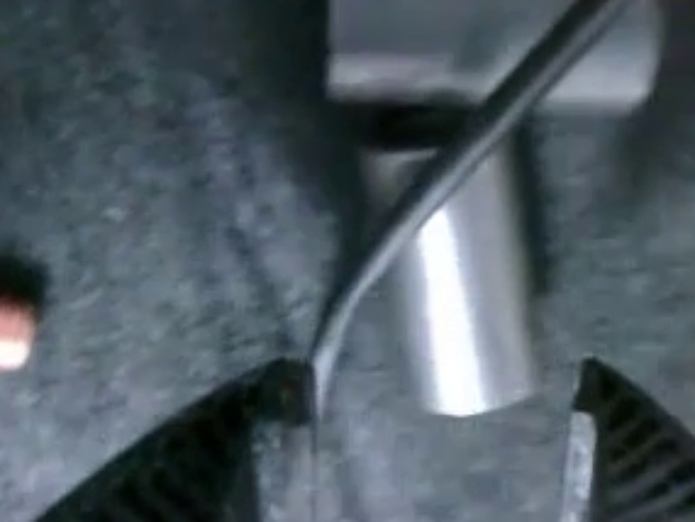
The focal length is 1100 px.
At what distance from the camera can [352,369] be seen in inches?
6.85

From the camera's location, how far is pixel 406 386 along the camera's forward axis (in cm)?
17.7

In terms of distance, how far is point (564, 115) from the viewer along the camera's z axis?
0.16 m

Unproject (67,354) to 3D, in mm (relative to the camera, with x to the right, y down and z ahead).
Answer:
(-42, 14, 167)

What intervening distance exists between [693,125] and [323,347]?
65mm

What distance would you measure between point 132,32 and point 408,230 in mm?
46

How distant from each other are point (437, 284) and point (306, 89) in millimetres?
33

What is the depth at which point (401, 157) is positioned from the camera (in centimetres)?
14.9

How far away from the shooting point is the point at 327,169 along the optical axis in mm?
161

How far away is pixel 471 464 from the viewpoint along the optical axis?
18.5 centimetres

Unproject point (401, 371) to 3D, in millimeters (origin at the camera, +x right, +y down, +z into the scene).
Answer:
(8, 18, 175)

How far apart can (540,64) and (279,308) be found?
0.191 ft

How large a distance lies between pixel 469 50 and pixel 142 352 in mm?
67

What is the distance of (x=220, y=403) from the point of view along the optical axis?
12.2 cm

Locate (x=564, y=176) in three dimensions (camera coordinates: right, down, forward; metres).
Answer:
(0.033, -0.013, 0.166)

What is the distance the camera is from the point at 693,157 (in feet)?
0.55

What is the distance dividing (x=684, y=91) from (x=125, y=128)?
8.2 centimetres

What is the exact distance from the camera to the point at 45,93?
0.15 m
